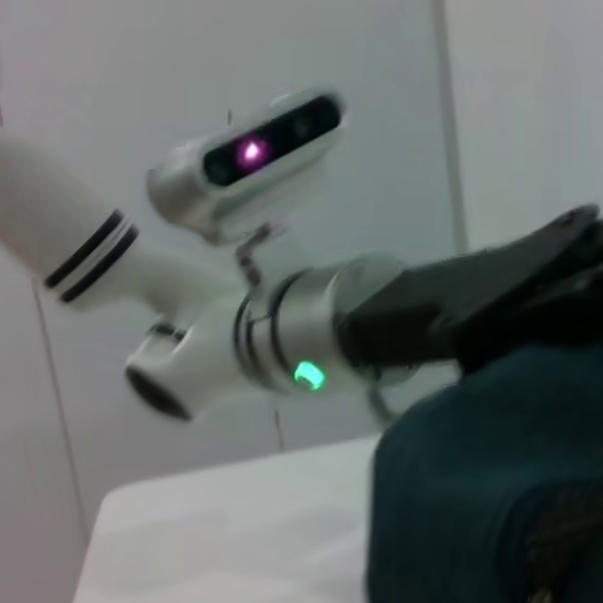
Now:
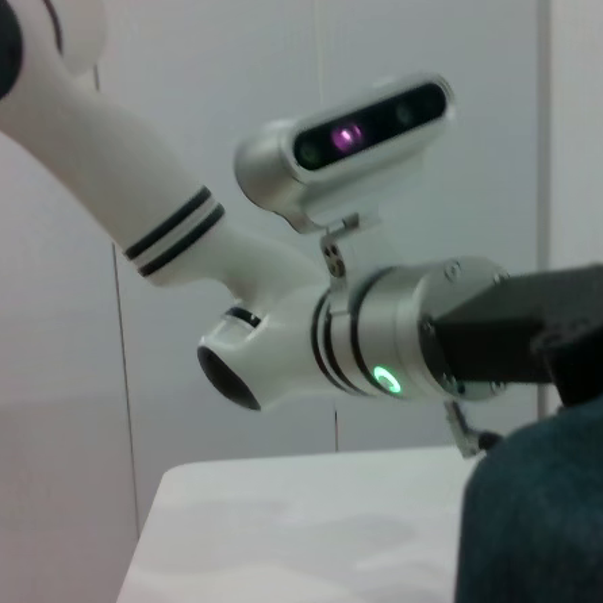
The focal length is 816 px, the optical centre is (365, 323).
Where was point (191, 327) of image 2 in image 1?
[119, 349]
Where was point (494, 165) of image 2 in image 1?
[400, 161]
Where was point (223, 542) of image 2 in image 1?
[168, 556]
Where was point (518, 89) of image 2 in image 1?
[415, 86]
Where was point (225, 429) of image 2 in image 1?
[164, 446]
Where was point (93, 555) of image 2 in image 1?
[44, 588]
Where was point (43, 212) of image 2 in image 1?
out of view
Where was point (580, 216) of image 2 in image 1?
[487, 203]
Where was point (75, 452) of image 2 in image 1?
[13, 487]
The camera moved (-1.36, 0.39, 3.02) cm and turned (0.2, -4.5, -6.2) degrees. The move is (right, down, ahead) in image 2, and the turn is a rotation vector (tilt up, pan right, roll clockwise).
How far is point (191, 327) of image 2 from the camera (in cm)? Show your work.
In image 1: (119, 349)
Lens distortion: small
With the camera's turn undone = (119, 349) rotated by (-0.2, 4.5, 6.2) degrees = (186, 329)
Parallax in x = 186 - 191 = -5 px, too small to triangulate
Depth: about 138.9 cm
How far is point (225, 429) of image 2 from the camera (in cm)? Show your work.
In image 1: (164, 446)
Lens distortion: small
With the camera's turn undone = (164, 446) rotated by (-0.2, 4.5, 6.2) degrees = (219, 428)
Parallax in x = 219 - 225 = -6 px, too small to triangulate
Depth: about 142.4 cm
